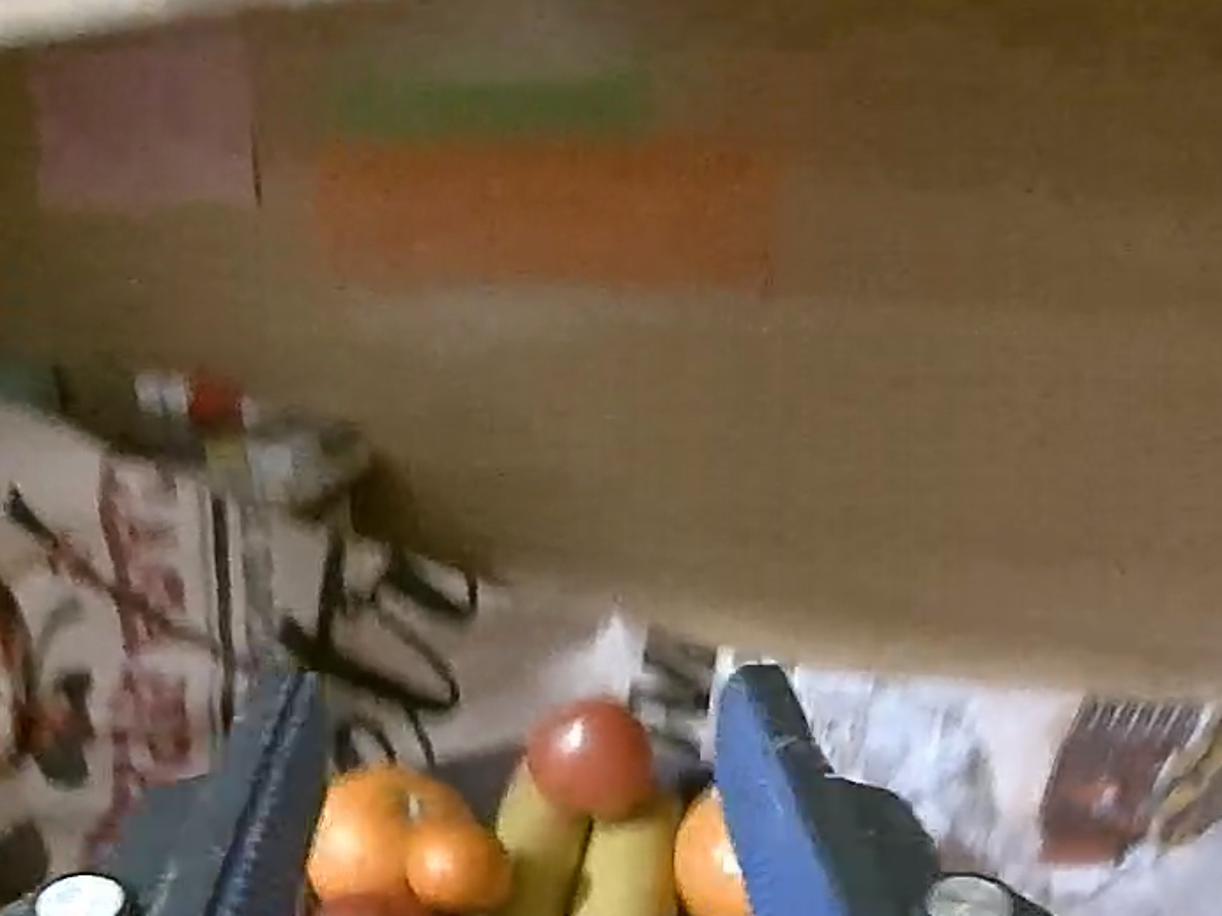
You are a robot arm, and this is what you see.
(1) Determine the physical width of the red fruit at pixel <589, 757>. I need it in inches.
Solution: around 1.7 in
(2) From where this photo was taken, how far away is the bananas at pixel <595, 909>? I need it in inches.
Solution: around 13.4 in
(3) Q: distance between the bananas at pixel <595, 909> and the red fruit at pixel <589, 757>? I need it in inches.
Solution: around 2.2 in
